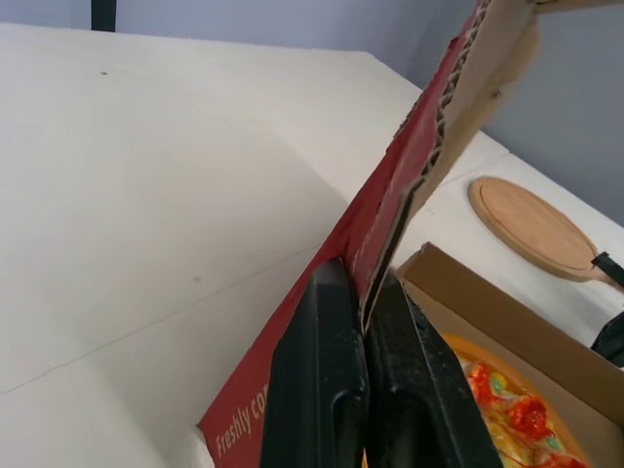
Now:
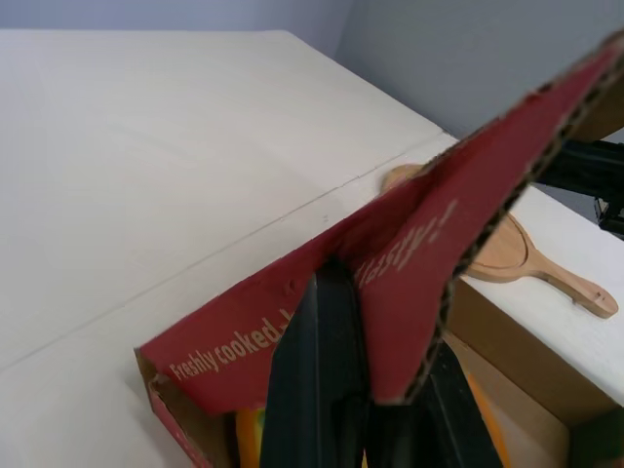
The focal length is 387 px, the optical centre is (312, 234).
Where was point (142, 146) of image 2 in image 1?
[278, 138]
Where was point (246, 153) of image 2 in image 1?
[356, 152]
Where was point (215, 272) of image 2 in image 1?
hidden
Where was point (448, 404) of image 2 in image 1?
on the gripper
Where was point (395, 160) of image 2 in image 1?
[473, 172]
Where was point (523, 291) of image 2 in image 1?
[593, 293]
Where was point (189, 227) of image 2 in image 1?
[327, 205]
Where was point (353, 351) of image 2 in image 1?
on the gripper
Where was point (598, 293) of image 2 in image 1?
out of view
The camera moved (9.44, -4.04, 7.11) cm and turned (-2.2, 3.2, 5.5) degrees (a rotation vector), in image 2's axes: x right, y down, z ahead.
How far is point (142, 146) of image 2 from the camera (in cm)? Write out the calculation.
In image 1: (278, 138)
Lens distortion: small
Without the rotation = (278, 138) rotated by (2.2, -3.2, -5.5) degrees = (246, 126)
Disparity in x = 246 − 142 = 104 px
Pixels from centre = 246 − 312 = -66 px
Depth = (focal length × move right − pixels from centre × move ahead) ÷ disparity = (387 × 9.44 − (-66) × 7.11) ÷ 104 = (3653.28 − (-469.26)) ÷ 104 = 4122.54 ÷ 104 = 39.6 cm
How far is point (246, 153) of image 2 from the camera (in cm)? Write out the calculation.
In image 1: (356, 152)
Lens distortion: small
Without the rotation = (356, 152) rotated by (2.2, -3.2, -5.5) degrees = (326, 134)
Disparity in x = 326 − 246 = 80 px
Pixels from centre = 326 − 312 = 14 px
Depth = (focal length × move right − pixels from centre × move ahead) ÷ disparity = (387 × 9.44 − 14 × 7.11) ÷ 80 = (3653.28 − 99.54) ÷ 80 = 3553.74 ÷ 80 = 44.4 cm
